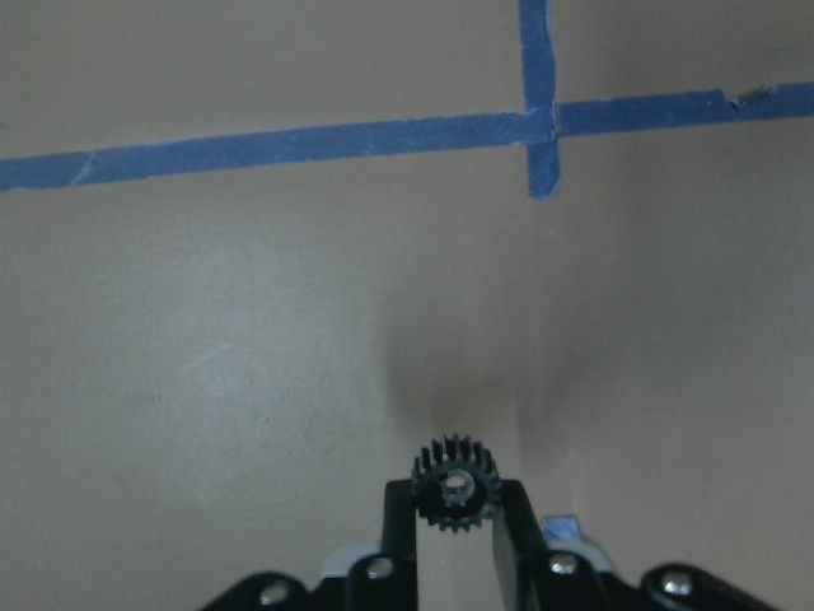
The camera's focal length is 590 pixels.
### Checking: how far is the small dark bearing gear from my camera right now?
15.5 cm.

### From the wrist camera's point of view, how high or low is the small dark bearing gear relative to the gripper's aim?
Up: 1.3 cm.

